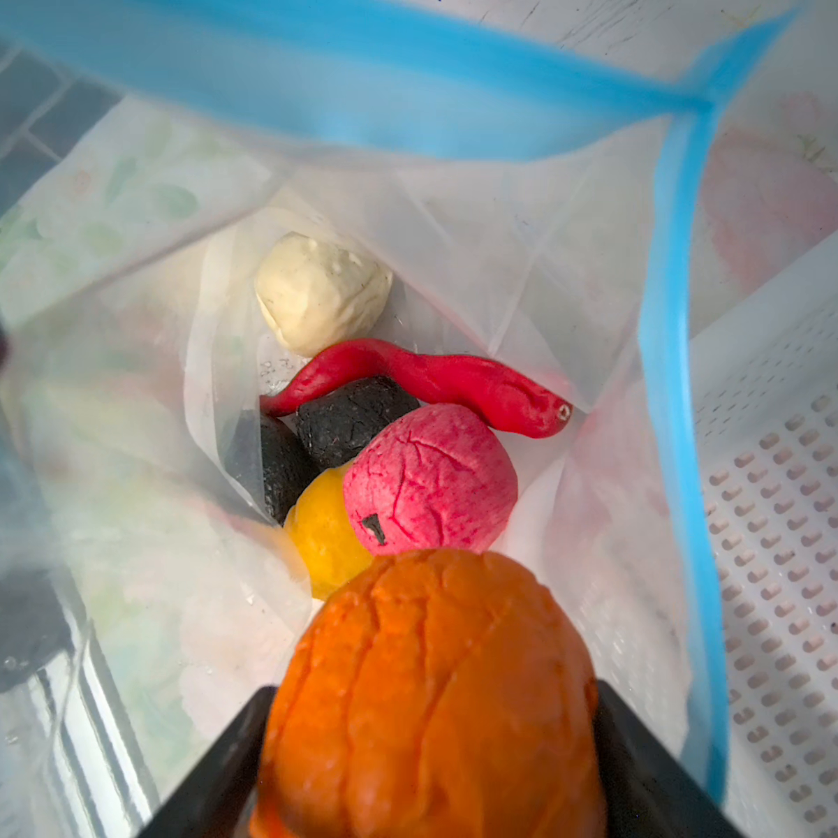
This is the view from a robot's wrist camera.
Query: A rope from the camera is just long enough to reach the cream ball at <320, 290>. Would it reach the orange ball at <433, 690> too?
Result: yes
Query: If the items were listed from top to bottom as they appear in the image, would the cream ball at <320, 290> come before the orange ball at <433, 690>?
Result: yes
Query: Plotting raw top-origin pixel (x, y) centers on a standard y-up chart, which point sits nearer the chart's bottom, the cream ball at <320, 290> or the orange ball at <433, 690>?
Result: the cream ball
